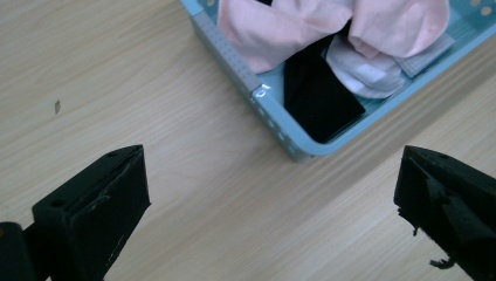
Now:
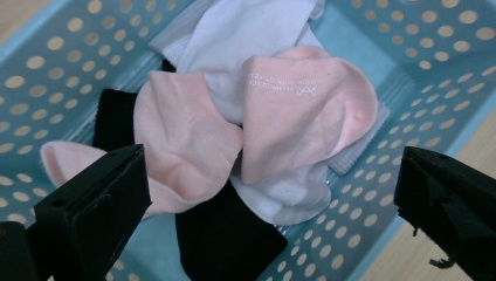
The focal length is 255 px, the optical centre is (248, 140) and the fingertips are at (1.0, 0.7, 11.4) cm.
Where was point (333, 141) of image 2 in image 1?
[412, 38]
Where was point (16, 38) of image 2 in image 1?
out of view
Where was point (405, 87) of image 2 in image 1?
[466, 33]
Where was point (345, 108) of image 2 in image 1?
[424, 20]
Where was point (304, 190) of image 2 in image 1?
[384, 73]
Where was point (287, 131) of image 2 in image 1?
[386, 8]
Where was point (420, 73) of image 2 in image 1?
[480, 21]
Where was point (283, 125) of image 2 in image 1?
[385, 2]
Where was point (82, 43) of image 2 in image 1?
out of view
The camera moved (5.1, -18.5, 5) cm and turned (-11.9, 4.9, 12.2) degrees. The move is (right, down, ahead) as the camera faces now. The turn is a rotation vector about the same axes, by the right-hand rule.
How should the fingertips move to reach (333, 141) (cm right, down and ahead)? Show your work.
Same point in image 1: (412, 38)
Lens distortion: small
Corrected for the turn = (412, 38) rotated by (11.9, -4.9, -12.2) degrees = (369, -57)
Shift in y = -57 - 141 = -198 px
Pixels from centre = -57 - 140 = -197 px
Depth = (focal length * move down - pixels from centre * move ahead) / shift = (255 * (-18.5) - (-197) * 5) / (-198) = (-4717.5 - (-985)) / (-198) = -3732.5 / (-198) = 18.9 cm
Right of the camera = (x - centre x) * depth / focal length = (333 - 248) * 18.9 / 255 = 6.3 cm
Down from the camera = (y - centre y) * depth / focal length = (141 - 140) * 18.9 / 255 = 0.1 cm
From the fingertips = (right, down, depth) - fingertips = (6.3, 0.1, 18.9) - (1.0, 0.7, 11.4) = (5.3, -0.6, 7.5) cm
Between the fingers? no
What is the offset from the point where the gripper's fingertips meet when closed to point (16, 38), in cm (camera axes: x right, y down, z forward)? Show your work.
Same point in image 1: out of view, so can't triangulate
Estimated depth ≈ 12.7 cm
Right of the camera = (x - centre x) * depth / focal length = (16 - 248) * 12.7 / 255 = -11.6 cm
Down from the camera = (y - centre y) * depth / focal length = (38 - 140) * 12.7 / 255 = -5.1 cm
From the fingertips = (right, down, depth) - fingertips = (-11.6, -5.1, 12.7) - (1.0, 0.7, 11.4) = (-12.6, -5.8, 1.3) cm
Between the fingers? no
